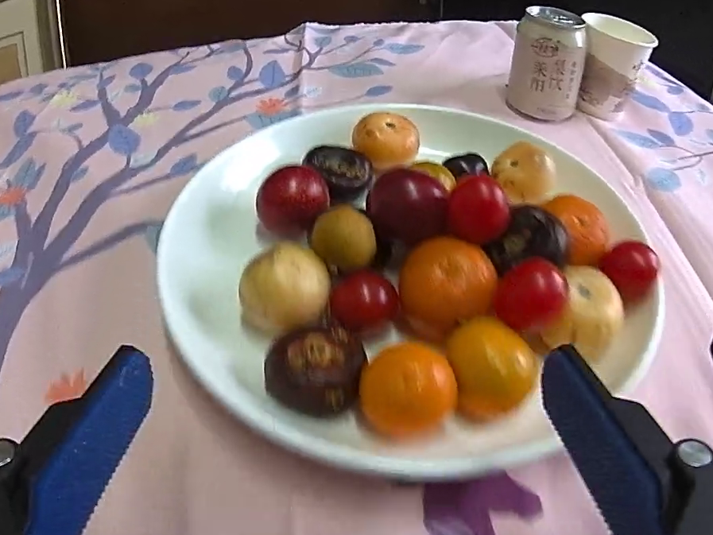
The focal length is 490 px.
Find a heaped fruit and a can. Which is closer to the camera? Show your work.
Heaped fruit: pixel (293, 197), depth ≈ 25.4 cm
Can: pixel (549, 53), depth ≈ 35.8 cm
Compare the depths: 25.4 < 35.8
Closer to the camera: heaped fruit
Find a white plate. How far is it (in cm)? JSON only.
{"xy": [209, 240], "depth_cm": 25.3}
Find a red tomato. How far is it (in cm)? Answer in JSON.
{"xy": [532, 294], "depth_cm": 18.2}
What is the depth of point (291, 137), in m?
0.316
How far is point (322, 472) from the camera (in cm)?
17.6
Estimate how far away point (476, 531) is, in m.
0.155
